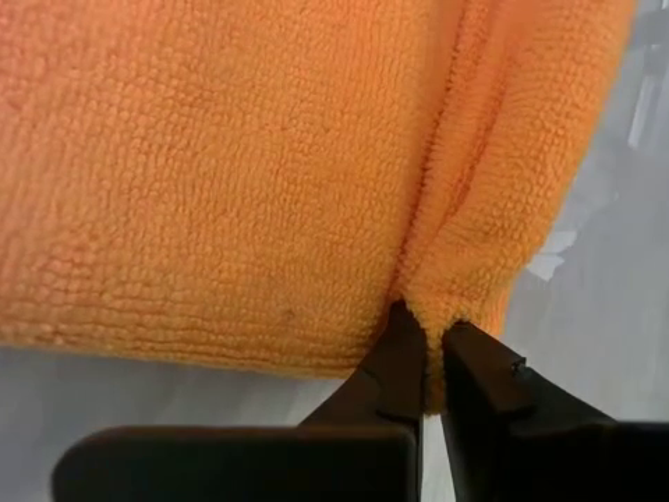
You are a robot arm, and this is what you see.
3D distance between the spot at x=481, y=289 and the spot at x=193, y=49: 7.3 centimeters
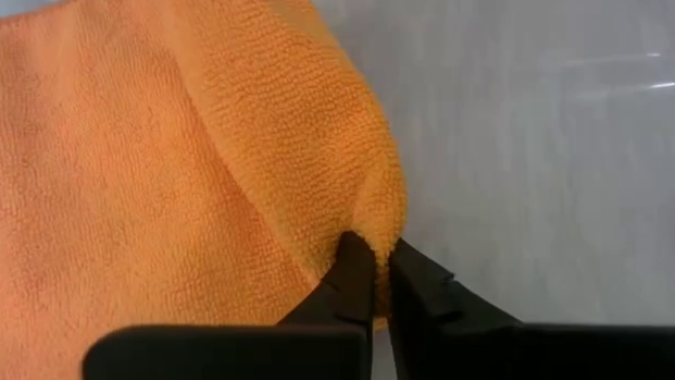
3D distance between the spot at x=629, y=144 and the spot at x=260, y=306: 12.0 centimeters
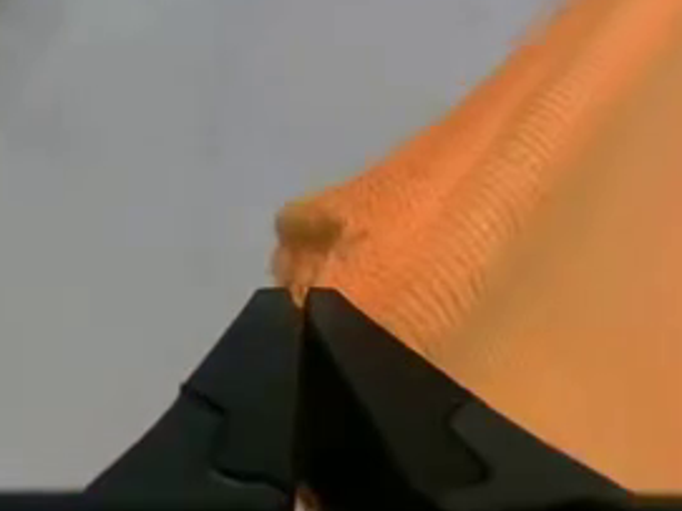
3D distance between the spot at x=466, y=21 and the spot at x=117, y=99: 20.4 centimeters
